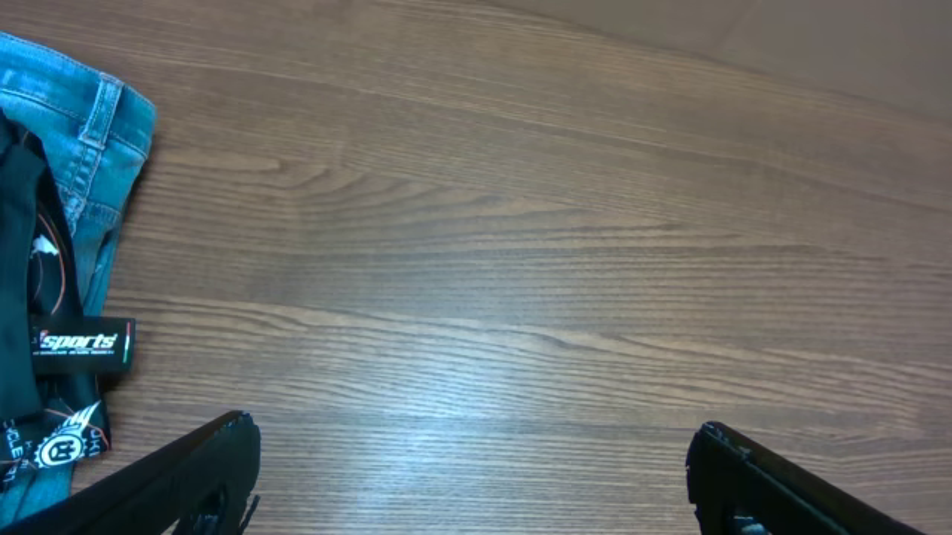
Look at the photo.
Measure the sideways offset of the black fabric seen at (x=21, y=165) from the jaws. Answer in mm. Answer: Left 225 mm.
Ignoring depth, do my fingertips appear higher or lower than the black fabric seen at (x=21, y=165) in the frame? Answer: Lower.
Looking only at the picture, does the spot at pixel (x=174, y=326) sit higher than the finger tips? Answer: Yes.
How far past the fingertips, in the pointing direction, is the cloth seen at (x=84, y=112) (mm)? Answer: Around 235 mm.
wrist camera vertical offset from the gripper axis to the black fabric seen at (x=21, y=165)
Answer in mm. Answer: Up 14 mm.
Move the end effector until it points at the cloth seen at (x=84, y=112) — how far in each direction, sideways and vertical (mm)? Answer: Left 241 mm, up 30 mm.
